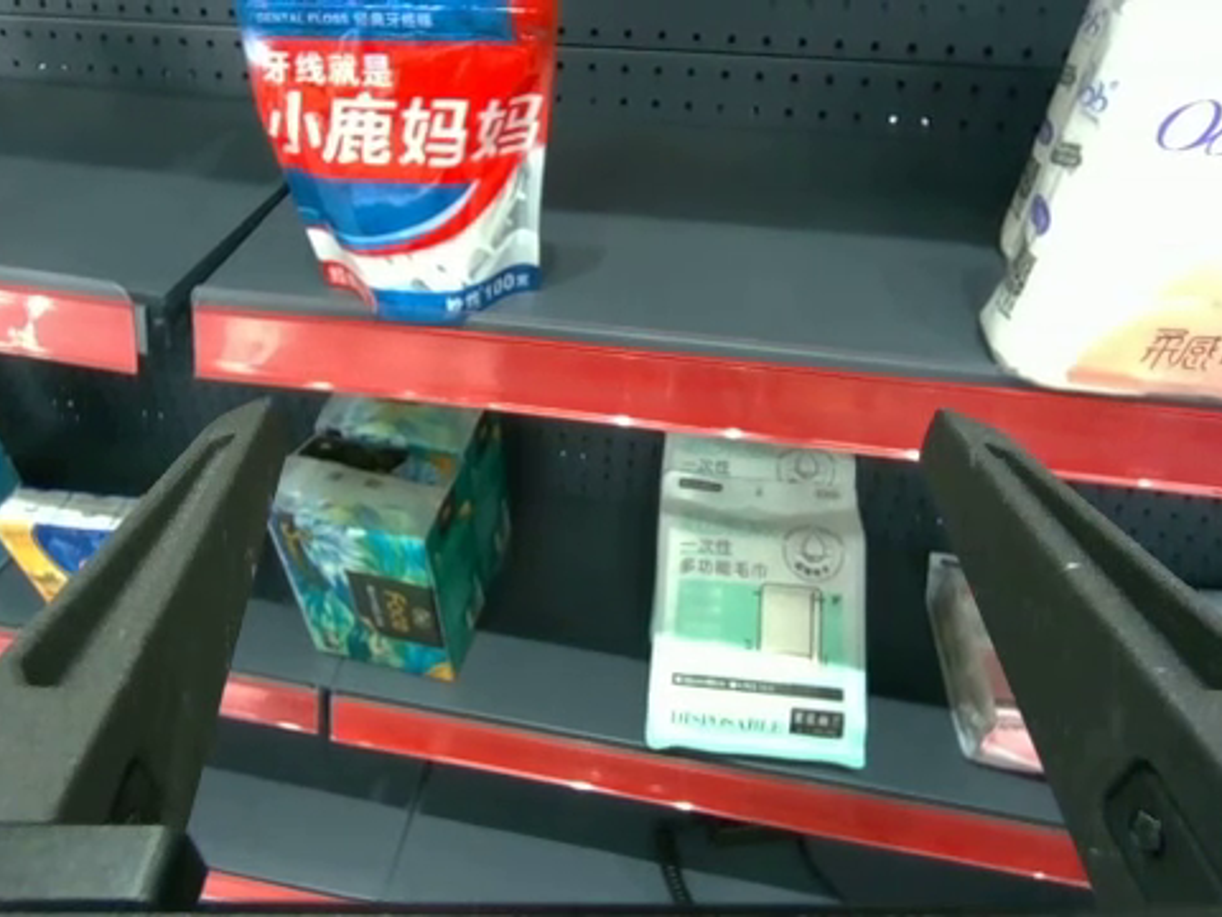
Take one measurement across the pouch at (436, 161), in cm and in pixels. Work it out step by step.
Actual size ≈ 12.4 cm
Opposite edges: (278, 161), (543, 161)
Apparent size = 543 − 278 = 265 px
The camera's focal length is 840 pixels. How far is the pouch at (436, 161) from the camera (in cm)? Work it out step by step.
Depth = focal length × actual size / apparent size = 840 × 12.4 / 265 = 39.3 cm
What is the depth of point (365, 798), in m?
0.93
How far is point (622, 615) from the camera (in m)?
0.74
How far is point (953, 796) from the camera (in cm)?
63.9
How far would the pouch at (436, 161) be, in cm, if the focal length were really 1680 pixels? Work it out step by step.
Depth = focal length × actual size / apparent size = 1680 × 12.4 / 265 = 78.6 cm
